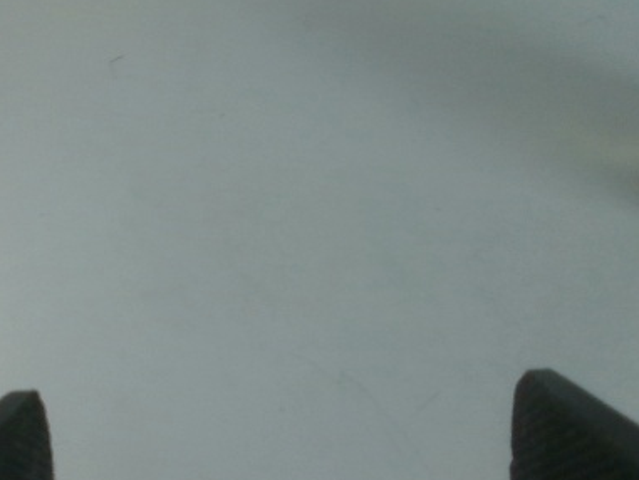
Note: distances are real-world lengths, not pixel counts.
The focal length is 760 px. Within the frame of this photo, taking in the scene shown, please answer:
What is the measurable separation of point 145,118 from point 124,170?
3.4 cm

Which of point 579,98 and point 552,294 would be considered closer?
point 552,294

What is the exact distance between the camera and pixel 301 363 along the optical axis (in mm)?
381

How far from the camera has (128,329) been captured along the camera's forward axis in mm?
391

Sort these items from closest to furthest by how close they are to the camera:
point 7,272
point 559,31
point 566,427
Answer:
1. point 566,427
2. point 7,272
3. point 559,31

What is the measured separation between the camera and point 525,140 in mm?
420

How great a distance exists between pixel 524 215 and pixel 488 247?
2.6 centimetres

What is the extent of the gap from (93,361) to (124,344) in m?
0.02

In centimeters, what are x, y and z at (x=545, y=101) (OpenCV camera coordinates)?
(12.4, -7.6, 42.8)

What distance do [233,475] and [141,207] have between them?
0.15 m

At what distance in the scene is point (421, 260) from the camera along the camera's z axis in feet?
1.30

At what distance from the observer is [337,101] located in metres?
0.43

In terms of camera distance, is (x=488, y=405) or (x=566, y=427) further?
(x=488, y=405)

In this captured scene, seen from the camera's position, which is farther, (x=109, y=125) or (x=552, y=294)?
(x=109, y=125)

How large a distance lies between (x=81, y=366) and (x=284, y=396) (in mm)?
107

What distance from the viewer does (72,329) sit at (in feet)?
1.29

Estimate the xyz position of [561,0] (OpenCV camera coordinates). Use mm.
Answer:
(138, -137, 449)

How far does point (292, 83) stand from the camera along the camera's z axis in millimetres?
439

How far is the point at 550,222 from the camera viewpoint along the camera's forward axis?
40.3 cm

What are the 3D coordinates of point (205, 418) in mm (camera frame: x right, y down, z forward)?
(-57, 89, 373)

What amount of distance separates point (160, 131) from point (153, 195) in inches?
1.57

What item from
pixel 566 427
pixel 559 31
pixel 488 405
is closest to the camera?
pixel 566 427

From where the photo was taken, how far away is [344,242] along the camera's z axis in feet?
1.32
